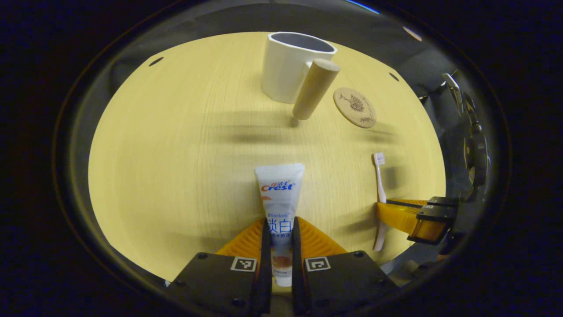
The surface at (338, 166) lies at roughly 18 centimeters from the camera.
The surface at (295, 170) lies at roughly 15 centimeters from the camera.
The surface at (341, 216) lies at roughly 16 centimeters from the camera.
The surface at (214, 194) lies at roughly 14 centimeters from the camera.
The surface at (193, 122) lies at roughly 15 centimeters from the camera.
The surface at (385, 170) lies at roughly 19 centimeters from the camera.
